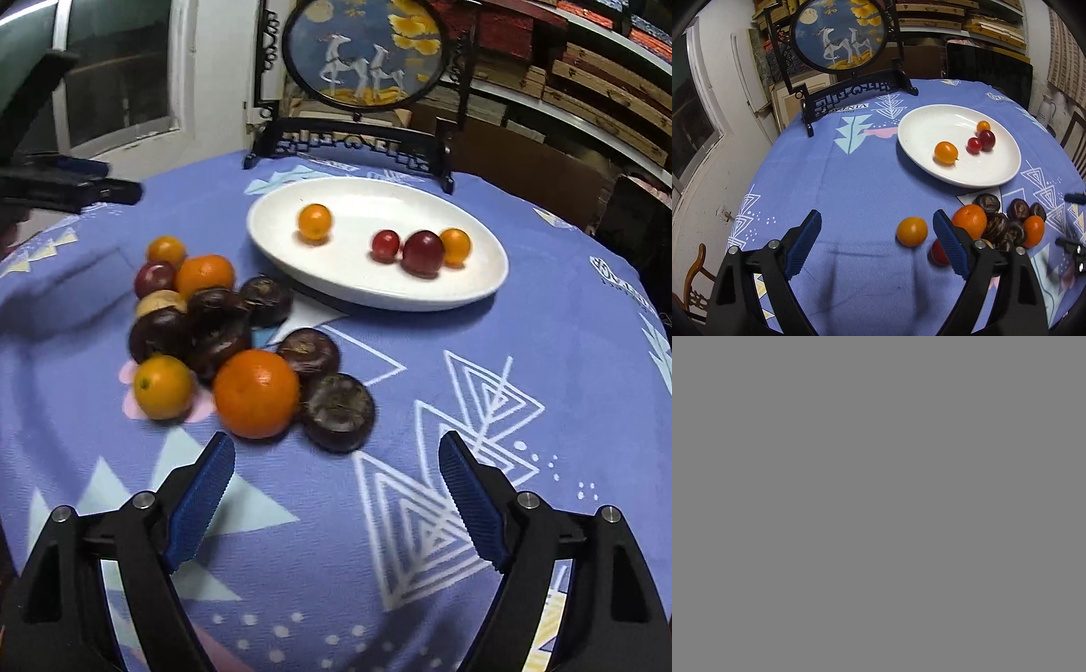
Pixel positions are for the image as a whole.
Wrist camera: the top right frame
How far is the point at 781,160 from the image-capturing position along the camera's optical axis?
13.27 inches

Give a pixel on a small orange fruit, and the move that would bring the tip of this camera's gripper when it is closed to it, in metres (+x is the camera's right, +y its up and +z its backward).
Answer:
(912, 231), offset (0.039, -0.032, -0.030)

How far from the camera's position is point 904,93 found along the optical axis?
0.527 meters

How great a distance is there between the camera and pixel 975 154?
0.855 ft

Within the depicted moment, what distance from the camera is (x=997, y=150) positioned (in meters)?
0.256

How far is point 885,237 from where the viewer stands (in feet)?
0.625

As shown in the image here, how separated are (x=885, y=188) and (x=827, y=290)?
171 mm

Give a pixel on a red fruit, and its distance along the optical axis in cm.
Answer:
(939, 252), 13.9 cm

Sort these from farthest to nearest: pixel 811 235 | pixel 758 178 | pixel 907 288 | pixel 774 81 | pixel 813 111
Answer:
pixel 774 81, pixel 813 111, pixel 758 178, pixel 907 288, pixel 811 235

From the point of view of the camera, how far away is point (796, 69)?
1073mm

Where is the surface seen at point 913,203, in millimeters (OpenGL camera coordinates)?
(53, -47, -220)

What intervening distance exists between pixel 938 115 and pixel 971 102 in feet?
0.658

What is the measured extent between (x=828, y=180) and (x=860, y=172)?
59 millimetres

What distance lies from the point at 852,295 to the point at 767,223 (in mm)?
185

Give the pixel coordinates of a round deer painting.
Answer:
(840,33)

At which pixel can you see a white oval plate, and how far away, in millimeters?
(920,124), 331 millimeters

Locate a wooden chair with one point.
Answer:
(694,271)

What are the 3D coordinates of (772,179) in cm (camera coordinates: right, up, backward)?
(-22.3, -2.1, -29.0)

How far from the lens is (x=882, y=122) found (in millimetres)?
384

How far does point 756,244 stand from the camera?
0.185 m

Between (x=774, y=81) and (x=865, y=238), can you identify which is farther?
(x=774, y=81)

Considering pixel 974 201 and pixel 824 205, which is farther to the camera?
pixel 824 205
